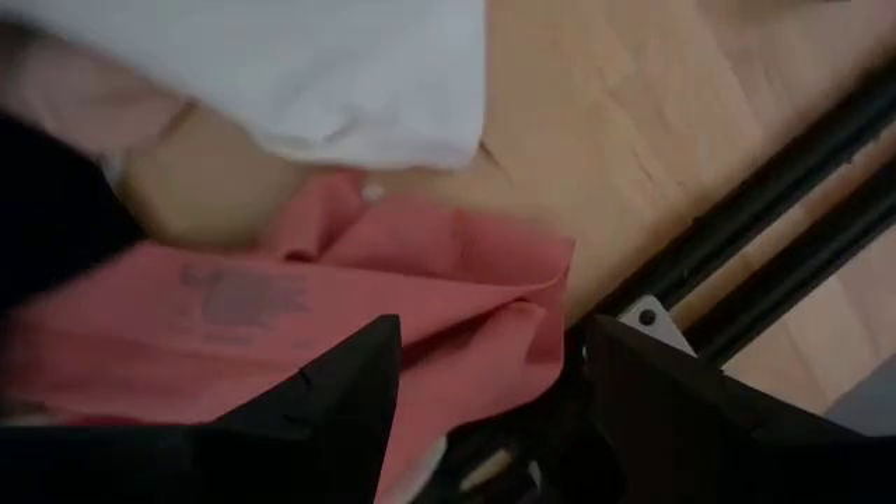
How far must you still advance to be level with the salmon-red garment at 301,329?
7.4 centimeters
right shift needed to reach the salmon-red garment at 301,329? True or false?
False
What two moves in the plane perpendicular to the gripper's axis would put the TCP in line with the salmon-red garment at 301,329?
Left 7.4 centimeters / down 4.2 centimeters
